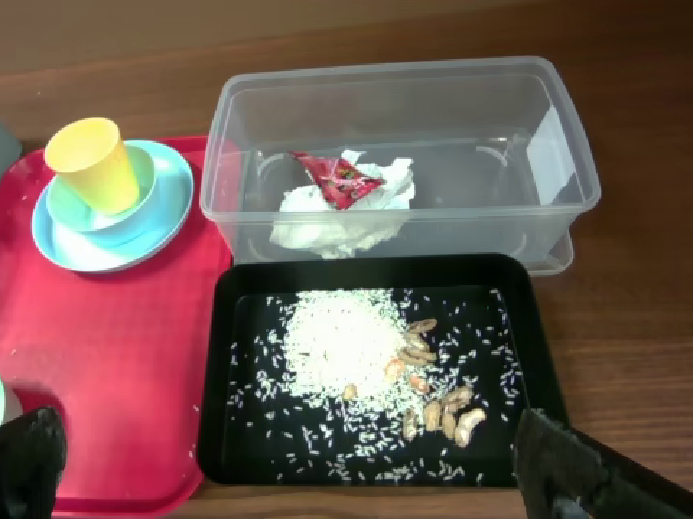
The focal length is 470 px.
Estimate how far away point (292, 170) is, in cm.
52.7
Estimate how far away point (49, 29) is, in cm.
66.8
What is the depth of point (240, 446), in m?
0.383
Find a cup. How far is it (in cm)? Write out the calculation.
Location: (85, 157)
Edges: (74, 123), (107, 214)
Size in pixels = √((107 - 74)² + (214 - 123)²) = 97 px
Real size ≈ 9.7 cm
Distance = focal length · real size / size in pixels = 470 · 9.7 / 97 = 47.0 cm
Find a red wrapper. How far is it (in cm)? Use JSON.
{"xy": [342, 182], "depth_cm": 45.3}
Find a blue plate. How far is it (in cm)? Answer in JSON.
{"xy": [64, 245], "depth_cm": 50.9}
